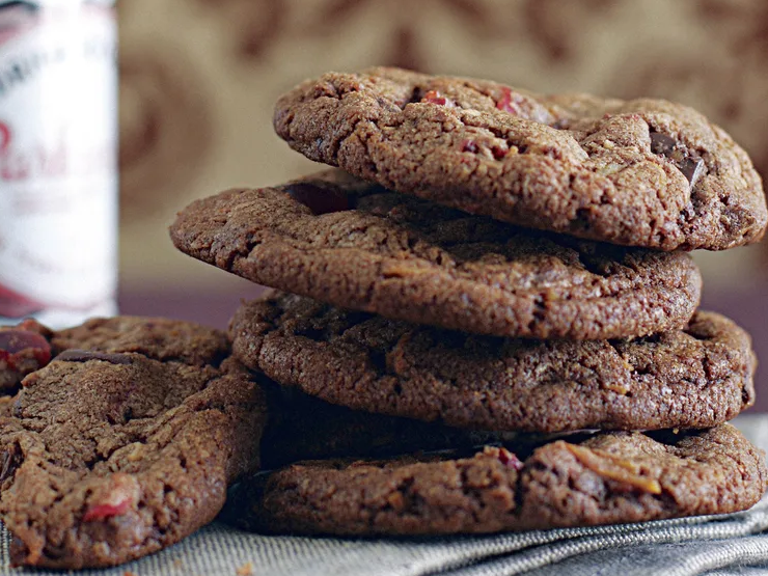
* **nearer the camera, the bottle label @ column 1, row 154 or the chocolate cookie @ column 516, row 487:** chocolate cookie
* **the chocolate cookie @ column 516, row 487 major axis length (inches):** 3.0
